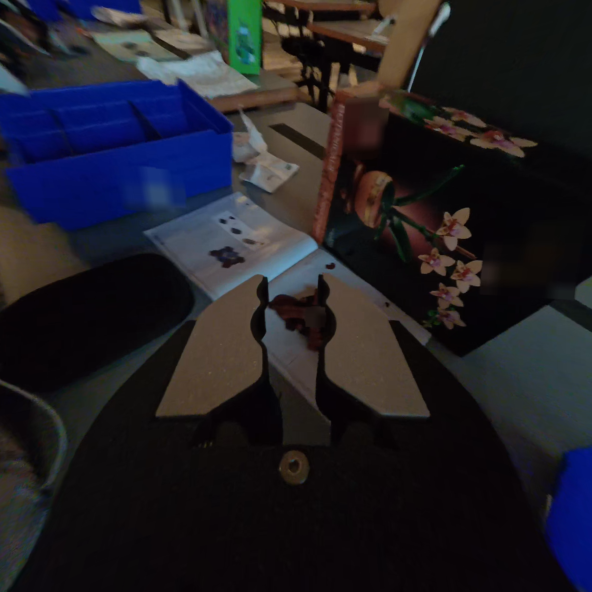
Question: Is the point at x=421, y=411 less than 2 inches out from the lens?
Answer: nope

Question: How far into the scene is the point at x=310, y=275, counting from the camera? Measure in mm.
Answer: 349 millimeters

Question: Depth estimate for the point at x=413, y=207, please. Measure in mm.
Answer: 246 millimeters

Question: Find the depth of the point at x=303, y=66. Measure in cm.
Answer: 237.7 centimeters

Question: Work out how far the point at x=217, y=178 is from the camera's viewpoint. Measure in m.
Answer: 0.432 meters

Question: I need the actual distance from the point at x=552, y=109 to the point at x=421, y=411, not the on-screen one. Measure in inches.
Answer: 12.9 inches

